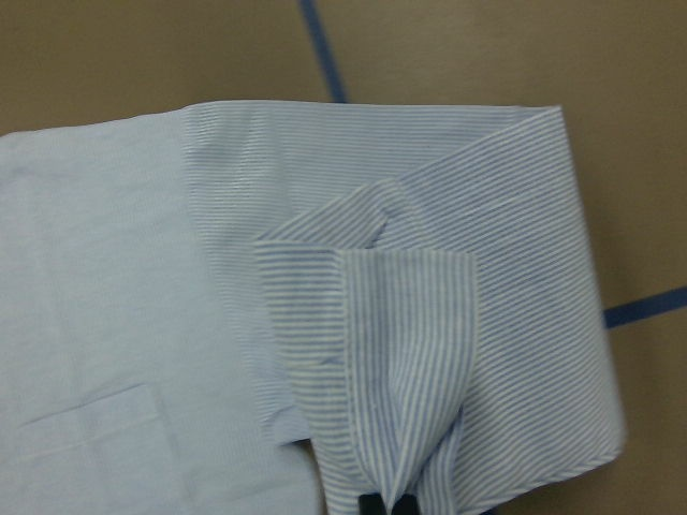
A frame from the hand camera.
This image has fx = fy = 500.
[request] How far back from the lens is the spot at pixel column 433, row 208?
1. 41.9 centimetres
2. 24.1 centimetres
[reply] 2
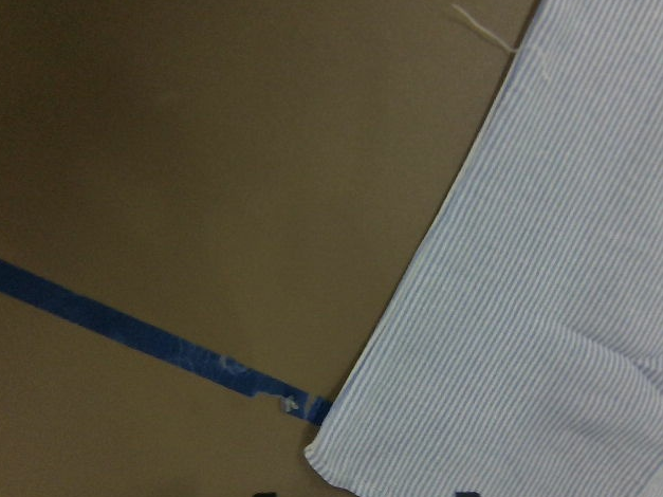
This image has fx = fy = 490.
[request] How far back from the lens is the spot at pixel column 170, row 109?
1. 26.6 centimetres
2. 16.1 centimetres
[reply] 2
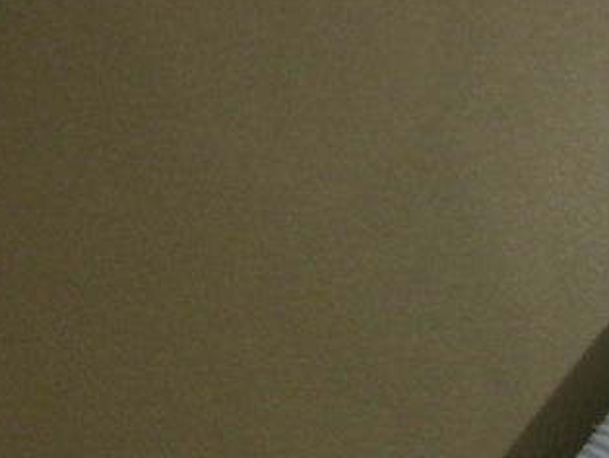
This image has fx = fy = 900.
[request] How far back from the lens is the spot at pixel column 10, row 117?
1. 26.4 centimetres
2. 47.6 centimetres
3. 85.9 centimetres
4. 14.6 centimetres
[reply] 4
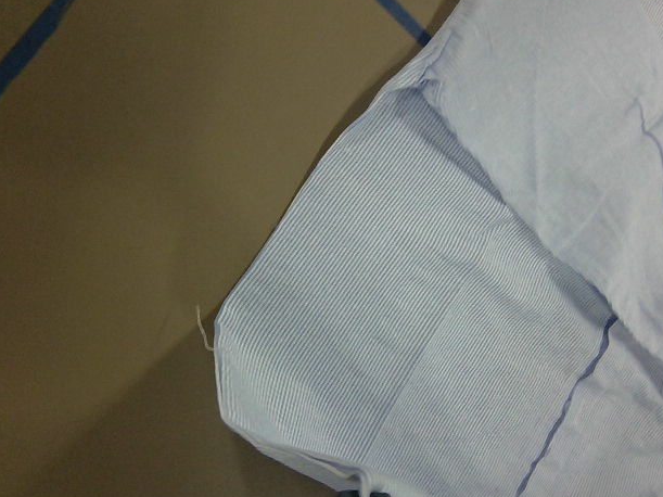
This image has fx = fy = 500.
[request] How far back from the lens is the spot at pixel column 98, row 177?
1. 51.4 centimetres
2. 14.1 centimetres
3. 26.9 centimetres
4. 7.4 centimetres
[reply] 3
